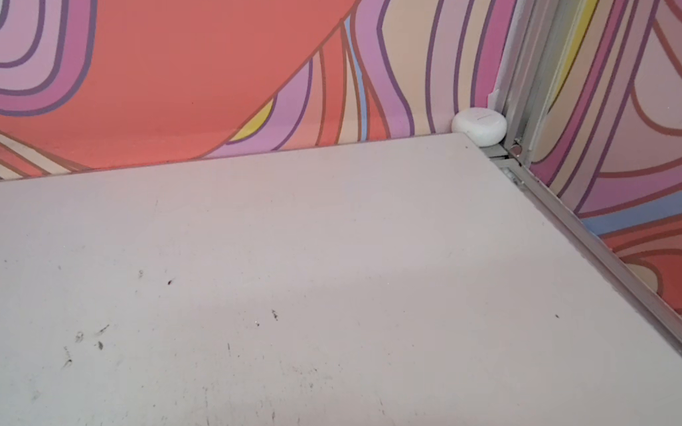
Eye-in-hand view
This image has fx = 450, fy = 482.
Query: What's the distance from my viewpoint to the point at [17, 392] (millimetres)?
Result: 199 millimetres.
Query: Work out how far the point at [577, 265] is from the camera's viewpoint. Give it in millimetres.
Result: 295 millimetres.
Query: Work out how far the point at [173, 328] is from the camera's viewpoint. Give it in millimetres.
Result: 238 millimetres.
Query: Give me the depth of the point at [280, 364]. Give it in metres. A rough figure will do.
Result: 0.22 metres.
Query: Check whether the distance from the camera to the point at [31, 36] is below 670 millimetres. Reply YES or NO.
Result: YES.
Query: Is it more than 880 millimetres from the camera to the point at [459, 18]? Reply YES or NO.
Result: NO.
